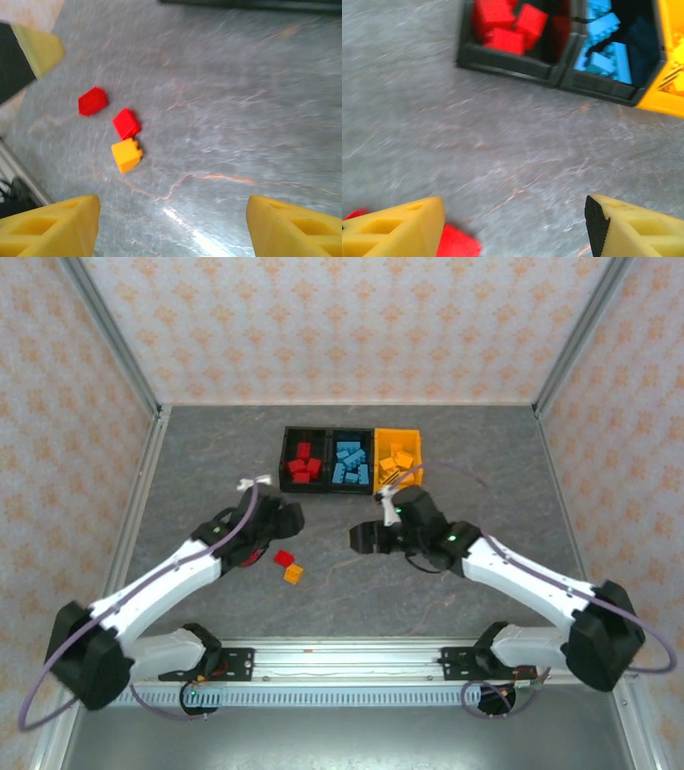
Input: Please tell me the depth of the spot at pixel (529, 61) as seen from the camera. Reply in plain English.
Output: Looks like 0.233 m.
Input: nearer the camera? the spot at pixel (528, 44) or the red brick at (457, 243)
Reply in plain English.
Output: I'd say the red brick at (457, 243).
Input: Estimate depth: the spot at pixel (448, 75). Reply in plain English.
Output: Looks like 0.248 m.
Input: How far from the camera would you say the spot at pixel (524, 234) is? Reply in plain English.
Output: It's 0.228 m away.
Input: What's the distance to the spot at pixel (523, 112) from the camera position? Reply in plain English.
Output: 0.264 m, roughly.
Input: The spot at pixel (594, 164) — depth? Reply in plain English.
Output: Around 0.275 m.
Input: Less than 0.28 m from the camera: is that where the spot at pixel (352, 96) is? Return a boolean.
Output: true
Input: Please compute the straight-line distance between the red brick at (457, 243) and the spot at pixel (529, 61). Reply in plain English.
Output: That's roughly 0.197 m.
